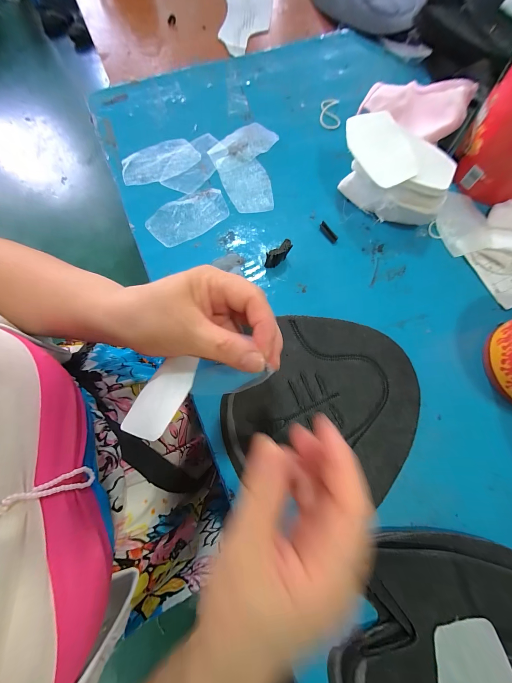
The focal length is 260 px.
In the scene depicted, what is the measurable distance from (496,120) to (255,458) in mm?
393

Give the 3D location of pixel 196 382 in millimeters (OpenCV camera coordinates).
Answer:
(-56, 39, 245)

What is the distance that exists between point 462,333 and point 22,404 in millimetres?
372

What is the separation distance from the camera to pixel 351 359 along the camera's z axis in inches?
10.01

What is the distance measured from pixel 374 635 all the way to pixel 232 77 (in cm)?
62.2

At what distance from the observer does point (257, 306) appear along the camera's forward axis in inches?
6.72

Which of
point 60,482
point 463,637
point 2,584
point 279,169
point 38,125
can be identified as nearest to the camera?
point 2,584

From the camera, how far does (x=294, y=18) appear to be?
41.8 centimetres

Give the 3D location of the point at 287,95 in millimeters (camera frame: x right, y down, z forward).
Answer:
(42, -332, 352)

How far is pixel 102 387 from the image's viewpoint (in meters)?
0.289

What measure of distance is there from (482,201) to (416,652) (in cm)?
43.4

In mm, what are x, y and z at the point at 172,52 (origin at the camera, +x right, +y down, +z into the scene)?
(-128, -444, 400)

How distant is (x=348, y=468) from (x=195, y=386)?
15.5 centimetres

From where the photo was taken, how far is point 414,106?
30.2cm

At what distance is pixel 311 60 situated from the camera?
373mm

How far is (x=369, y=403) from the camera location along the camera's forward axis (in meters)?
0.243

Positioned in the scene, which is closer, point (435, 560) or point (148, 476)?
point (435, 560)

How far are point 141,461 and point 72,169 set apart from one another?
5.217 feet

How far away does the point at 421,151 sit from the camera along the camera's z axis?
0.260m

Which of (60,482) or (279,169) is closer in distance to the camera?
(60,482)

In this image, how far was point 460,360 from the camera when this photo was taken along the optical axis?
26.1cm

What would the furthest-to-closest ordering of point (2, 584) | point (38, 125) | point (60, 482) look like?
1. point (38, 125)
2. point (60, 482)
3. point (2, 584)
